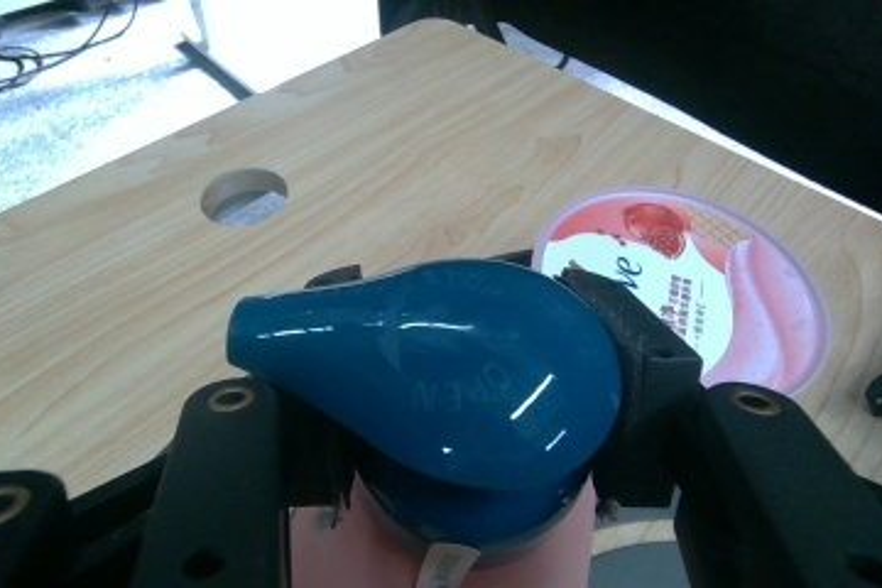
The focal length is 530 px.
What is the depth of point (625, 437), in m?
0.075
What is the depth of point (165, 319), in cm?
25.5
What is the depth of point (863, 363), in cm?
24.4
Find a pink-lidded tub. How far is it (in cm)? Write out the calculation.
Position in the image: (704, 268)
Endpoints: (578, 201), (821, 366)
Size in pixels = √((821 − 578)² + (366 − 201)²) = 294 px
Real size ≈ 9.4 cm
Distance from the camera = focal length × real size ÷ size in pixels = 530 × 9.4 ÷ 294 = 16.9 cm
